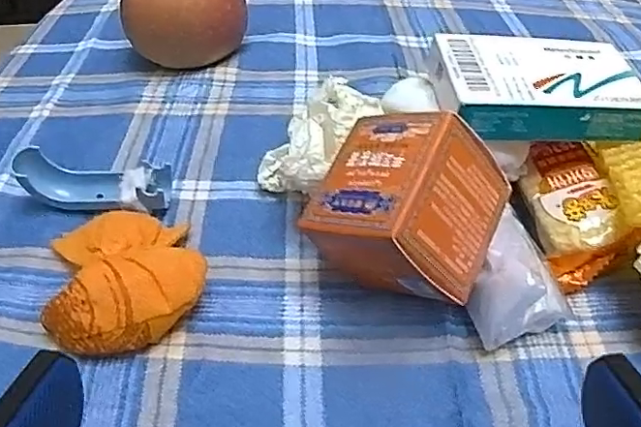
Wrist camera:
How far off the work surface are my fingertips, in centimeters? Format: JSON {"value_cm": 5.9}
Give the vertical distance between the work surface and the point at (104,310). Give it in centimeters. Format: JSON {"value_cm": 1.9}
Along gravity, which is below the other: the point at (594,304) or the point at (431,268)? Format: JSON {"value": "point at (594,304)"}
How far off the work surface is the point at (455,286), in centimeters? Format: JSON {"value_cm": 2.6}
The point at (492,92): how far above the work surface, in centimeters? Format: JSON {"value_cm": 5.9}
